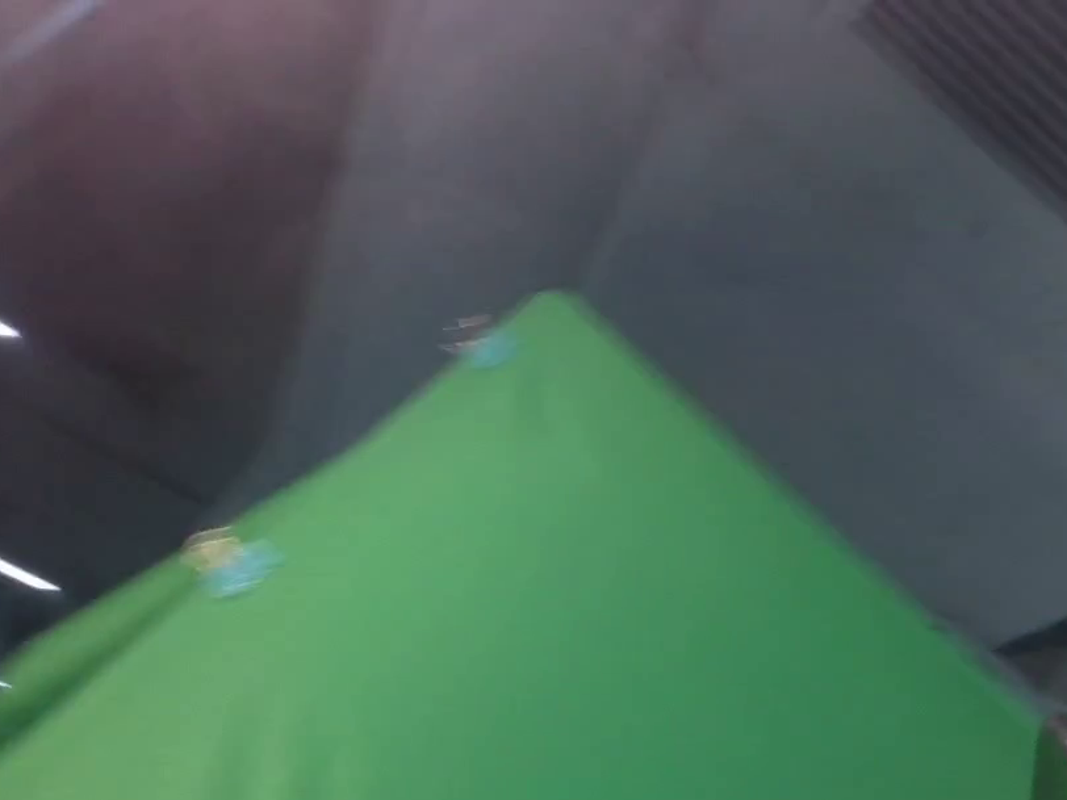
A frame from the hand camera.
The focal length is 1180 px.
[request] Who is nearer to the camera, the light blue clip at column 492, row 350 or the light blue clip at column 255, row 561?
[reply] light blue clip at column 255, row 561
